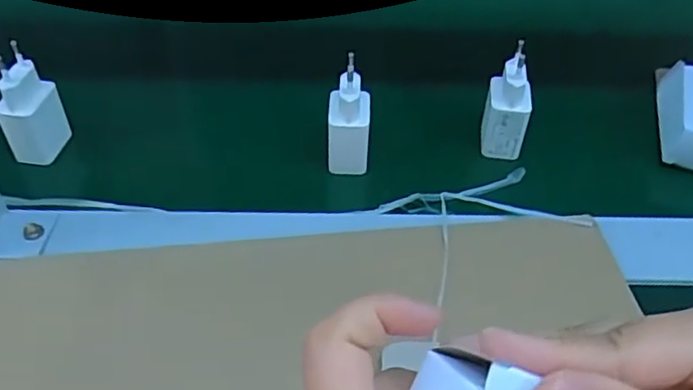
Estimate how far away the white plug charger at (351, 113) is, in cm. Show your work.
Endpoints: (352, 51), (346, 174)
Actual size ≈ 8.4 cm
Size in pixels = sqrt((352 - 346)^2 + (174 - 51)^2) = 123 px
Focal length ≈ 640 px
Depth = focal length * actual size / size in pixels = 640 * 8.4 / 123 = 43.7 cm
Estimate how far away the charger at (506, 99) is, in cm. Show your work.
Endpoints: (522, 39), (498, 159)
Actual size ≈ 8.6 cm
Size in pixels = sqrt((522 - 498)^2 + (159 - 39)^2) = 122 px
Depth = focal length * actual size / size in pixels = 640 * 8.6 / 122 = 45.1 cm
